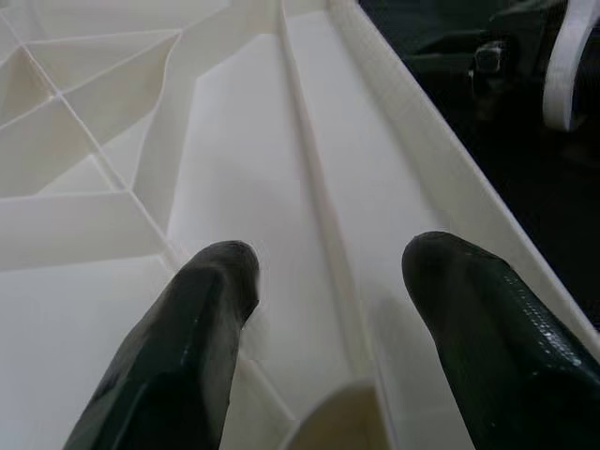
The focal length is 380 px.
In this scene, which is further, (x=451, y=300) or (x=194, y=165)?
(x=194, y=165)

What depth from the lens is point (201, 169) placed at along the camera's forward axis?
0.548ft

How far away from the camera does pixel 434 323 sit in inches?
3.46

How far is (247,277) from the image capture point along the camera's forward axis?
0.089m

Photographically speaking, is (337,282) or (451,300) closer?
(451,300)

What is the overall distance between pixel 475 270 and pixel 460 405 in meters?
0.027

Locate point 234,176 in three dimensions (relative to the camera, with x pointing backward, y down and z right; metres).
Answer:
(-0.164, -0.020, -0.029)

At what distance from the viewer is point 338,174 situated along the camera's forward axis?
0.157 meters

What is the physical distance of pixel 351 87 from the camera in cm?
19.9

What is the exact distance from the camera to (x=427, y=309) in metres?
0.091

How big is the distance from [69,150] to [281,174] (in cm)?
9.2

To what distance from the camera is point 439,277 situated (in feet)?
0.278

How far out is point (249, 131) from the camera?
185 mm

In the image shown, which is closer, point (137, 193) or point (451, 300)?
point (451, 300)

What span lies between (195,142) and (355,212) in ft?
0.284

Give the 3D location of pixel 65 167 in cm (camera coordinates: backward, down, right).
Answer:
(-16.2, -2.4, -10.2)

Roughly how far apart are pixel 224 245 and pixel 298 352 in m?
0.039

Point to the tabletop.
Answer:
(320, 187)
